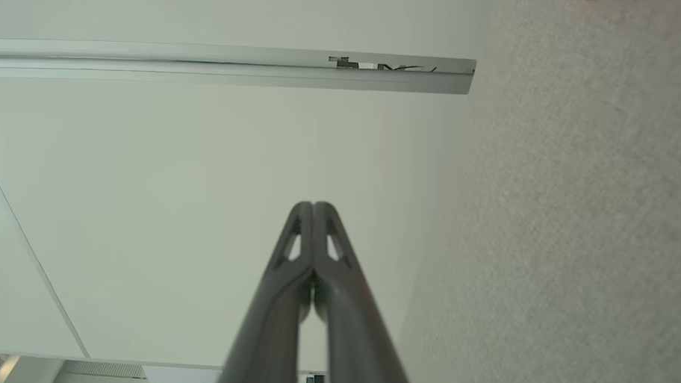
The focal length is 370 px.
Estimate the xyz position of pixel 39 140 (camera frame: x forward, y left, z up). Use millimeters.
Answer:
(721, 631, 107)

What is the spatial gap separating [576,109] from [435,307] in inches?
11.21

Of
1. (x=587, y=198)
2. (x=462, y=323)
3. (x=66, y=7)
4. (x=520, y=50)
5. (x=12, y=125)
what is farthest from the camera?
(x=12, y=125)

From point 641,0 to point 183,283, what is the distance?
41.18 inches

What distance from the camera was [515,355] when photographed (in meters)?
0.254

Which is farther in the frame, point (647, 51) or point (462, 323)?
point (462, 323)

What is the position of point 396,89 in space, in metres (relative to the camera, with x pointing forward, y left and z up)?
(0.692, -0.103, 0.192)

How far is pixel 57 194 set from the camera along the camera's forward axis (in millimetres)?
800

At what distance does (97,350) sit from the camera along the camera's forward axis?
1.164 metres

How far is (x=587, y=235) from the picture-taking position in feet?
0.646

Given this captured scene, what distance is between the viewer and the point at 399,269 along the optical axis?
3.191ft

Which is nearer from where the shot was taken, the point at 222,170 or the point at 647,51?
the point at 647,51

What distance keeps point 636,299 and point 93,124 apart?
2.789 ft

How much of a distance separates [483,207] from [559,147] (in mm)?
106

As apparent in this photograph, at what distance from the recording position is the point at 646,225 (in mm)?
163

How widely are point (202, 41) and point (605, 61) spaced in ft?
2.001

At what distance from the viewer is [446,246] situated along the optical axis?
410 mm

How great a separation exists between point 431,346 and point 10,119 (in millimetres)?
882

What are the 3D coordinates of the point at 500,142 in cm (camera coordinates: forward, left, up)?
(30.0, -12.8, 4.0)

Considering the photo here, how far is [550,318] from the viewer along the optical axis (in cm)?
22.2

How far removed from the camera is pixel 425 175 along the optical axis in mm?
802

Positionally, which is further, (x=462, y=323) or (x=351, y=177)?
(x=351, y=177)

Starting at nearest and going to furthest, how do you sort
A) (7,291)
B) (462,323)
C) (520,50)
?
1. (520,50)
2. (462,323)
3. (7,291)
